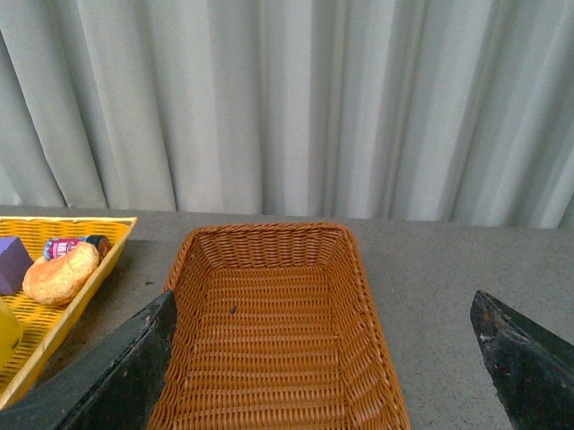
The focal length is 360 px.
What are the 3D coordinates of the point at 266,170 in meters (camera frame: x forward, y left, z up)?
(0.672, 0.039, 0.092)

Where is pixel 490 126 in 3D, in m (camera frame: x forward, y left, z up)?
(0.610, -0.349, 0.160)

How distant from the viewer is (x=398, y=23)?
526 mm

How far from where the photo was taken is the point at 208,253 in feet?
1.74

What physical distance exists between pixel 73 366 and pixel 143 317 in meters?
0.02

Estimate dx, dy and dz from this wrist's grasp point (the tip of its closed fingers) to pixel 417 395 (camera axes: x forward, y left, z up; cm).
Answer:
(26.7, -12.7, -16.1)

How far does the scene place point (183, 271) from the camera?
18.16 inches

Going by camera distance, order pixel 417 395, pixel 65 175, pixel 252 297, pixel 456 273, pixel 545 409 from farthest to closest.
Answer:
pixel 65 175, pixel 456 273, pixel 252 297, pixel 417 395, pixel 545 409

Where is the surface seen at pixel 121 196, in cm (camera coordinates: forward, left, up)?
(70.7, 33.0, 4.5)

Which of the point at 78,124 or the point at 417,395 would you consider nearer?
the point at 417,395

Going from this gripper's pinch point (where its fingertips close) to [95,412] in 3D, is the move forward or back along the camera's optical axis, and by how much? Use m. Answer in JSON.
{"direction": "back", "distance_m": 0.036}

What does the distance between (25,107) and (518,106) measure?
2.716 ft

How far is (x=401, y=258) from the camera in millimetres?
579

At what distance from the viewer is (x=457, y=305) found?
482mm

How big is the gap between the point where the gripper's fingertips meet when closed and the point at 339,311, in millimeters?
358

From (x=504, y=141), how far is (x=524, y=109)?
0.191 feet

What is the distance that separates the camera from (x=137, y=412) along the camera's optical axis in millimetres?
79

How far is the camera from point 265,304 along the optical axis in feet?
1.54

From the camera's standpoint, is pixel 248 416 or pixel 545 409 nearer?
pixel 545 409

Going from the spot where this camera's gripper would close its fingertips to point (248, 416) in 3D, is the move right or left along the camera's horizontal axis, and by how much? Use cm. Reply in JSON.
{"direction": "left", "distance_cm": 4.5}

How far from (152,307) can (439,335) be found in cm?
43.1

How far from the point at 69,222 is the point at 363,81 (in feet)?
1.73

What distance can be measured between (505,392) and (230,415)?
30.9 cm

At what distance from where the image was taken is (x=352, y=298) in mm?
423

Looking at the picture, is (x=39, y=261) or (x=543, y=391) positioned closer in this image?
(x=543, y=391)

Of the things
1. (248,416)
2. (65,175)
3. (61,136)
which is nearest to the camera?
(248,416)

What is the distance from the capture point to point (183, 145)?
25.03 inches
